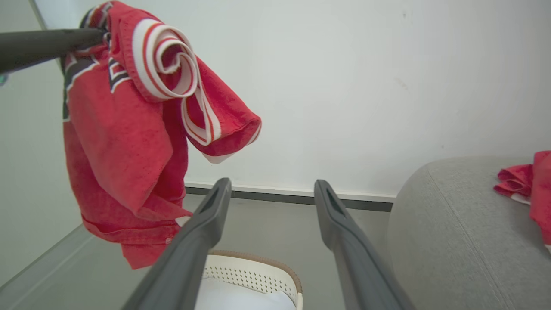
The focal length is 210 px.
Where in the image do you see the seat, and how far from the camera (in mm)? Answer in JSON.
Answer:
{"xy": [451, 223], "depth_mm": 284}

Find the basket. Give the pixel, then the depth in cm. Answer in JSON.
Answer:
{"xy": [258, 271], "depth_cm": 47.9}

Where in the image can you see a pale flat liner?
(241,299)

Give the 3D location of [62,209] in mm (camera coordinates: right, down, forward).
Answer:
(-723, 128, 683)

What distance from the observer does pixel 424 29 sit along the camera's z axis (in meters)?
0.47

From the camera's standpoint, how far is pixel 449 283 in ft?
0.80

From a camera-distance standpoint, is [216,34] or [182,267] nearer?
[182,267]

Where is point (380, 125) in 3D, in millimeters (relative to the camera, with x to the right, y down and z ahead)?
(310, -134, 612)

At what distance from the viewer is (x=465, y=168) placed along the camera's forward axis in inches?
13.70

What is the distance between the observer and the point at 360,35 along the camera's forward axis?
514 mm

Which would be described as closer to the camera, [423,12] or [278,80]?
[423,12]

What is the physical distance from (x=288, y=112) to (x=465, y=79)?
0.47 metres

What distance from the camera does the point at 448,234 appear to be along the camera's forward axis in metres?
0.28

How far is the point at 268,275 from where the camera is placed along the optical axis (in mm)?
471

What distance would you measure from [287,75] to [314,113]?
0.451 feet

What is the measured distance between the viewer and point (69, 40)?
139mm

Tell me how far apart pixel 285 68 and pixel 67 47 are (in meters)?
0.54

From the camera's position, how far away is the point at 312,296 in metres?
0.53

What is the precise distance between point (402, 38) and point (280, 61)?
310 mm
